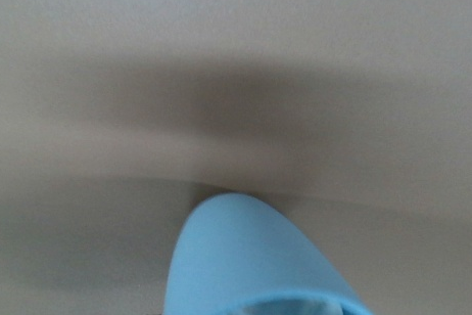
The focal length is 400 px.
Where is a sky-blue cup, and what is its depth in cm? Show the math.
Position in the image: (242, 256)
Endpoints: (164, 309), (366, 308)
Apparent size = √((366 − 164)² + (309 − 308)²) = 202 px
Actual size ≈ 7.6 cm
Depth = focal length × actual size / apparent size = 400 × 7.6 / 202 = 15.0 cm
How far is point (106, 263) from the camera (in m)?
0.25
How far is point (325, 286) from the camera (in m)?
0.14
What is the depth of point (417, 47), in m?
0.19
